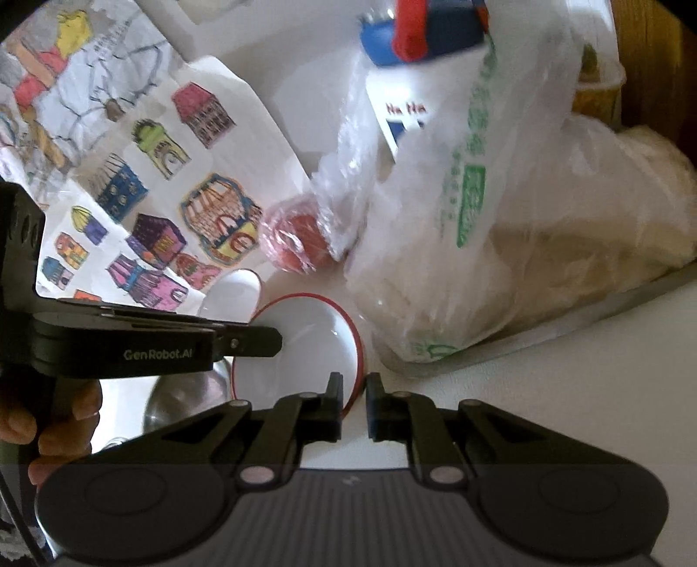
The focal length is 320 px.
estimated depth of point (415, 329) (centimeters): 15.9
measured depth of point (155, 151) (centimeters): 22.9
camera-to-point (561, 163) distance (centimeters): 13.7
more distant: point (130, 125) or point (421, 409): point (130, 125)
distance point (130, 125) to point (421, 409) (centimeters): 30.6
point (320, 102) z-depth (centimeters): 23.8
line length point (155, 151) to point (320, 102) (centimeters): 15.5
point (140, 182) observed depth (centimeters): 24.6
